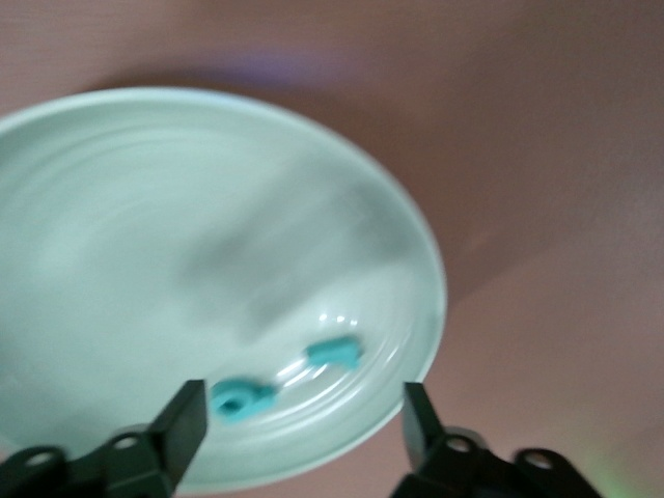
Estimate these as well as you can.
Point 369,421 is 1 in above the table.
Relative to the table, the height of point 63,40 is 0 in.
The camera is 6 in above the table.
